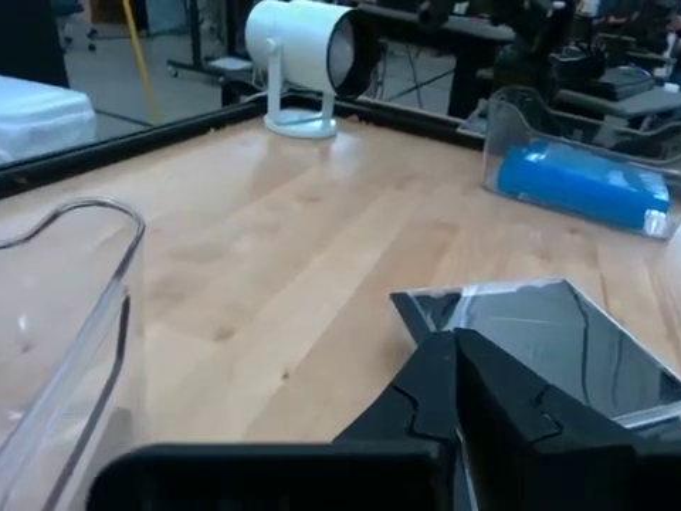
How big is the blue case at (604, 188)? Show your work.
Physical size ≈ 18.6 cm
Edges: (504, 161), (668, 206)
Apparent size = √((668 − 504)² + (206 − 161)²) = 170 px
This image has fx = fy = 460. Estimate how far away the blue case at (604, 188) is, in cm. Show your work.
Distance from the camera = focal length × physical size / apparent size = 460 × 18.6 / 170 = 50.3 cm
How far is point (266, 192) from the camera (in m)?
0.468
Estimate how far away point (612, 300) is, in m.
0.389
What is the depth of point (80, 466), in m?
0.201
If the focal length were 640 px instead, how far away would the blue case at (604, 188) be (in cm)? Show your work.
Distance from the camera = focal length × physical size / apparent size = 640 × 18.6 / 170 = 70.0 cm
